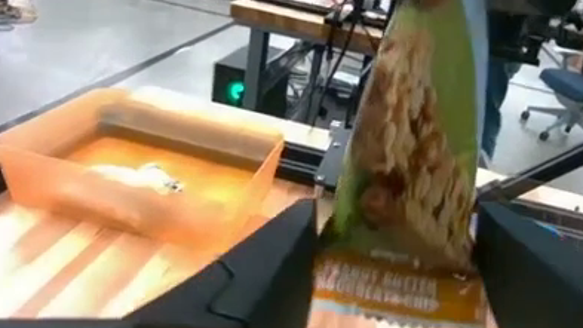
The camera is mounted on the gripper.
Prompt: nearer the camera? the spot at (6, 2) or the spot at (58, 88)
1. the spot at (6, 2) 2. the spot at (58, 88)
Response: 2

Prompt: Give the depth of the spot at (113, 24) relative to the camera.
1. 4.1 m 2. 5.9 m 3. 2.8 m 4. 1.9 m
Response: 1

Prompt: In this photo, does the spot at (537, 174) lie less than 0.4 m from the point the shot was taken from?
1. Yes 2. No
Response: 2

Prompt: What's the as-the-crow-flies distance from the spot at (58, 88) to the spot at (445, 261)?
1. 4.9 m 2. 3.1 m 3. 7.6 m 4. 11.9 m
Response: 2

